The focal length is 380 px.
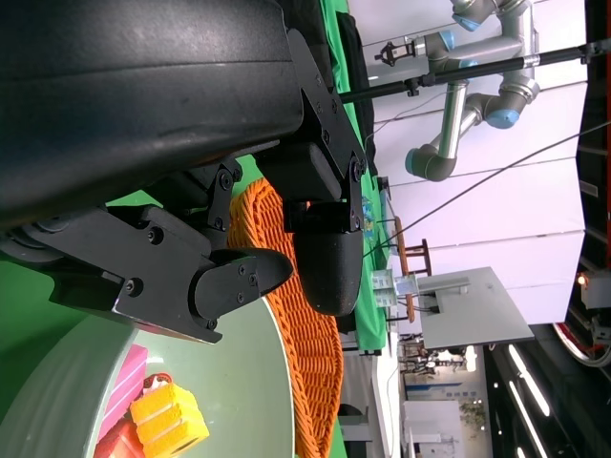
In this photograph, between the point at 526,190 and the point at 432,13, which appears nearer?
the point at 432,13

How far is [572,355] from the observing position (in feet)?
15.56

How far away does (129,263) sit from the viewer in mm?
81

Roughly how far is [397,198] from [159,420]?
6.361 feet

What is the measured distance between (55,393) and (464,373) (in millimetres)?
5496

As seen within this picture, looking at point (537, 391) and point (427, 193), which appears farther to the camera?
point (537, 391)

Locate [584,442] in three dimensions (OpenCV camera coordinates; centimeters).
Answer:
(333.4, 259.8, 450.4)

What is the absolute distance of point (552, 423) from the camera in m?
4.91

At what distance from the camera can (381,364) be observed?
1.18 metres

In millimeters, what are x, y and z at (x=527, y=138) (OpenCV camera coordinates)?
(1038, -440, 1780)

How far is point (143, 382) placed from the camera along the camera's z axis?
8.91 inches

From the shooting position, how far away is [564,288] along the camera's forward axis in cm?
204.5

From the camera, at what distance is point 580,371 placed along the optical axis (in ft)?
15.38

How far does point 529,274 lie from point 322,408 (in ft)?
6.53

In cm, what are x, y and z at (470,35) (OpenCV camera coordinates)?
(64.5, -79.3, 150.4)

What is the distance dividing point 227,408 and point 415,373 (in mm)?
5208

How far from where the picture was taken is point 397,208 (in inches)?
81.38

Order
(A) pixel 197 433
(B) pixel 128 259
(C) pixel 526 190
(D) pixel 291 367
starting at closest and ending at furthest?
(B) pixel 128 259
(A) pixel 197 433
(D) pixel 291 367
(C) pixel 526 190

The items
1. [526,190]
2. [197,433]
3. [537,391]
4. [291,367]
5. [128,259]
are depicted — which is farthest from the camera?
[537,391]

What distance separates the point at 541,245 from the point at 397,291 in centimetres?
132.7

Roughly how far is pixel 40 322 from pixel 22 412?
0.08 metres

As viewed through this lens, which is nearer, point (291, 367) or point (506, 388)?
point (291, 367)

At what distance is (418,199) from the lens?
2.03 m
